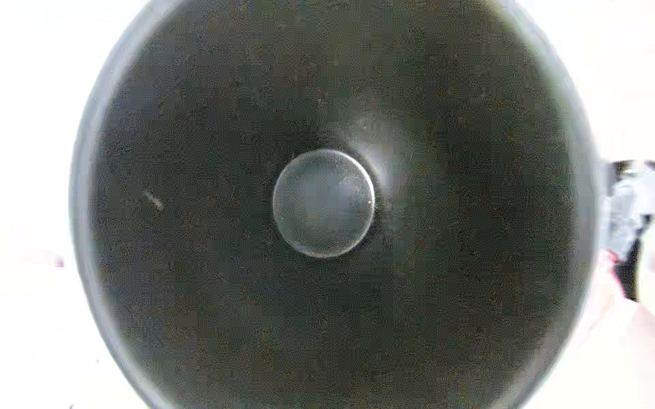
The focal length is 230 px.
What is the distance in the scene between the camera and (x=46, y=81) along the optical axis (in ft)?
0.527

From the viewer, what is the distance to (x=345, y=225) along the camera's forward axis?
12.7 cm

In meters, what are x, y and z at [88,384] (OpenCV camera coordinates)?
(-0.158, 0.115, 0.159)

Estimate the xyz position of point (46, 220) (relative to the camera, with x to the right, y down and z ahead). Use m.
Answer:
(-0.191, 0.009, 0.162)

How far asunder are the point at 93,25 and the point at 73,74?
0.035m

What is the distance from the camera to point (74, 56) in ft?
0.524

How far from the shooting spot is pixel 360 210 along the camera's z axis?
0.413 feet

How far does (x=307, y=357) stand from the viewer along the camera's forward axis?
0.069m

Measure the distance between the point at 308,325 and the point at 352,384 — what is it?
0.025 meters

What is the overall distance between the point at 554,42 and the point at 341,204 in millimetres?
175

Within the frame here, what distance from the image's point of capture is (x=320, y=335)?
86 mm

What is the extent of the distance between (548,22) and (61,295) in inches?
14.43

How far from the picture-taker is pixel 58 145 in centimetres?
16.1

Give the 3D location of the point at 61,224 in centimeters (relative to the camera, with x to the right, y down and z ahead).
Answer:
(-18.0, 1.2, 16.1)

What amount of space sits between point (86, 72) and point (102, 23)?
0.034 m

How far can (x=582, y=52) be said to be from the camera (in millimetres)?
154

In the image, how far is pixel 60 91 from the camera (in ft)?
0.527

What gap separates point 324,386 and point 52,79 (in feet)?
0.808
